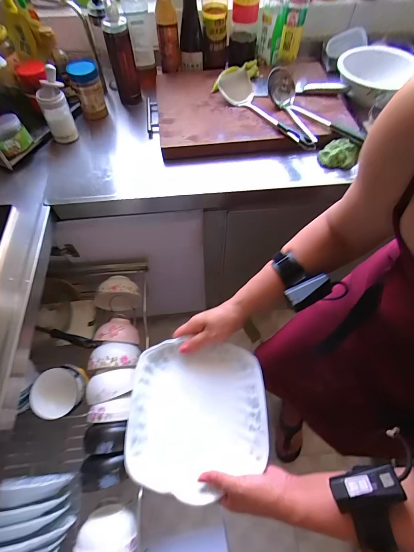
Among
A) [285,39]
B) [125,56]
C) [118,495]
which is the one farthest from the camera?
[285,39]

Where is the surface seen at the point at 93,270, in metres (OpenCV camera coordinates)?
(-0.330, -0.015, 0.876)

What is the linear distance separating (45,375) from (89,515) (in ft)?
1.021

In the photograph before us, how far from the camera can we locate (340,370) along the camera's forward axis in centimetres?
54.7

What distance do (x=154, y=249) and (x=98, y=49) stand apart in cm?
57.5

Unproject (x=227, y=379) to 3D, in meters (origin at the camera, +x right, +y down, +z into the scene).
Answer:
(0.033, 0.167, 0.487)

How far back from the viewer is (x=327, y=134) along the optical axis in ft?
2.397

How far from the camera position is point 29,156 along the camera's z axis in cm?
74.0

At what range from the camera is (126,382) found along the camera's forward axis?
2.357 ft

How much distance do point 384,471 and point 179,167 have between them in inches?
26.81

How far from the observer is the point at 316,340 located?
0.633 metres

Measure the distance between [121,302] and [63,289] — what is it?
18.0 centimetres

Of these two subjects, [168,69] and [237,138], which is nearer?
[237,138]

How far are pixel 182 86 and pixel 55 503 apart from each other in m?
0.989

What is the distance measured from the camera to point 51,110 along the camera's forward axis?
2.307 feet

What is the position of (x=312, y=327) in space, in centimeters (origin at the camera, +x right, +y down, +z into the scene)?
(22.3, 10.9, 63.7)

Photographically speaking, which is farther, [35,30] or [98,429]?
[35,30]

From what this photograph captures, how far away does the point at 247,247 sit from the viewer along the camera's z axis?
2.916 feet

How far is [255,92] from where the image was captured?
31.61 inches

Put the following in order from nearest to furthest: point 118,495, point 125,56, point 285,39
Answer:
point 118,495 → point 125,56 → point 285,39

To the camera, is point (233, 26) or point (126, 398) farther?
point (233, 26)

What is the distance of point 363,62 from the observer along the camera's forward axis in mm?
816

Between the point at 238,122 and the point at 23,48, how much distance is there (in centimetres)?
59.0
